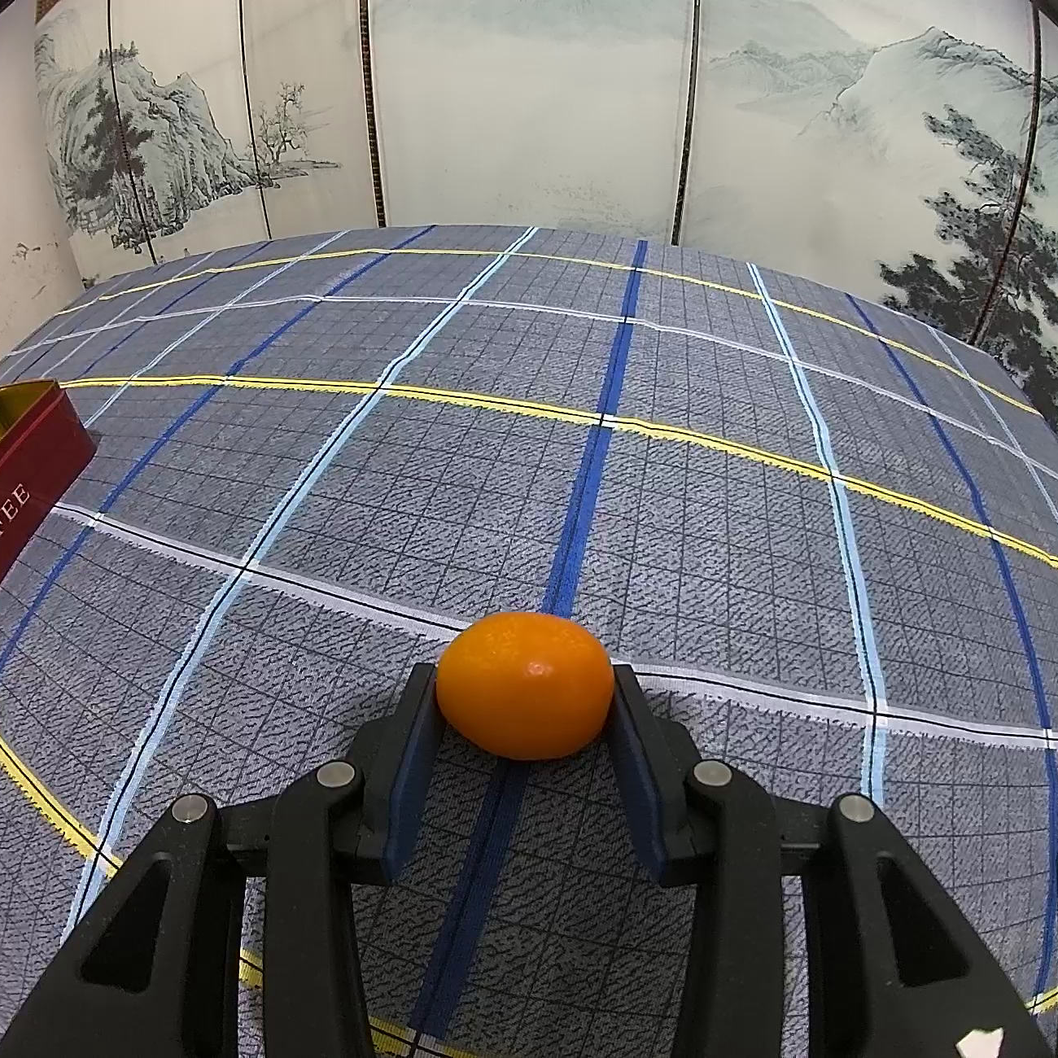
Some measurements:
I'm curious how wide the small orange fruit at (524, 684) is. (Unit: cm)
3.7
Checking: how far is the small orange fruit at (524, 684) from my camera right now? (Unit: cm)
9.6
